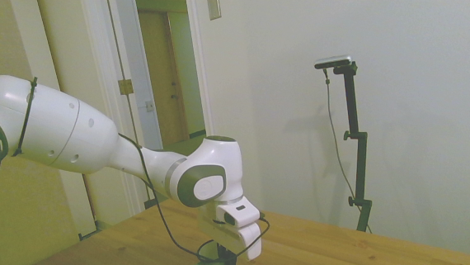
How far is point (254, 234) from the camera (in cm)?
67.2
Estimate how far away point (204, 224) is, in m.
0.80
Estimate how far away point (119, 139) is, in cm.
60.4
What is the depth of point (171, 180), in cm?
62.2
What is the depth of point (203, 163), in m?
0.63
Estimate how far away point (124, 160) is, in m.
0.63
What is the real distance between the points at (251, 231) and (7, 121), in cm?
46.2
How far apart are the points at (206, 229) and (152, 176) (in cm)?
20.6
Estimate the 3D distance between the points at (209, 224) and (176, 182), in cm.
20.8
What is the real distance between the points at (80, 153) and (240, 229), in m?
0.35
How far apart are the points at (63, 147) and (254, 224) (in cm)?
39.6
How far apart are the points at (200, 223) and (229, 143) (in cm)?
24.9
